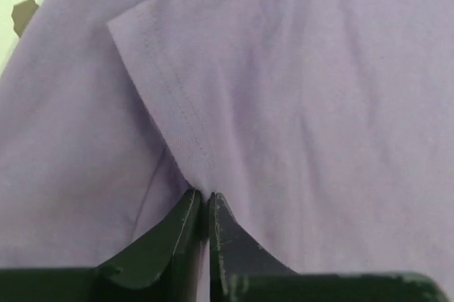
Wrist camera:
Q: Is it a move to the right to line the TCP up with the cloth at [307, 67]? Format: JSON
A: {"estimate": true}
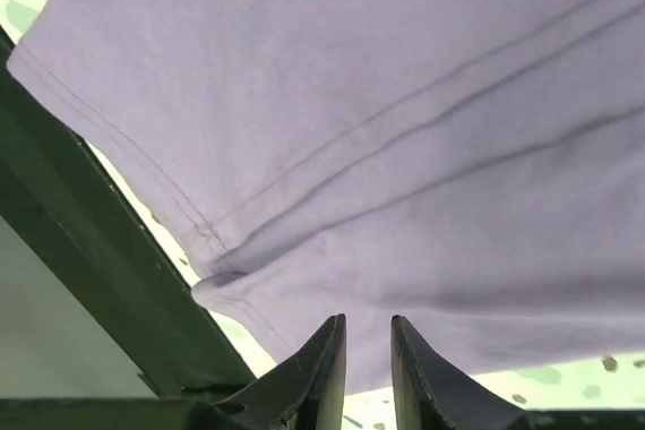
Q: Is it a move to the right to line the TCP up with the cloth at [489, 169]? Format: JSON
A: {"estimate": true}
